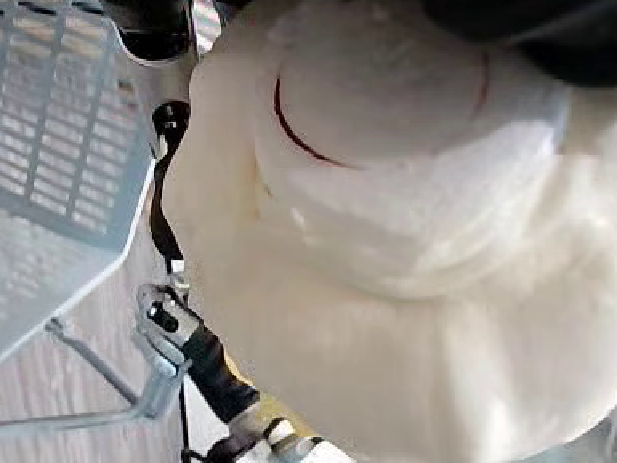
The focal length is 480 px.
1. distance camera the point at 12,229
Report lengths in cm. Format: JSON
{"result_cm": 44.1}
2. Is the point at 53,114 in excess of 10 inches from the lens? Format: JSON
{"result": true}
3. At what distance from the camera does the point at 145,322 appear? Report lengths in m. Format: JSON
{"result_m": 0.335}
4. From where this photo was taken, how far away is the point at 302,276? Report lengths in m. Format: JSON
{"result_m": 0.087}
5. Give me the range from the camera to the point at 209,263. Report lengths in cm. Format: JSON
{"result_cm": 9.5}
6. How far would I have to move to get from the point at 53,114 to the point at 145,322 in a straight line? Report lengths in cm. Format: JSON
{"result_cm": 22.1}
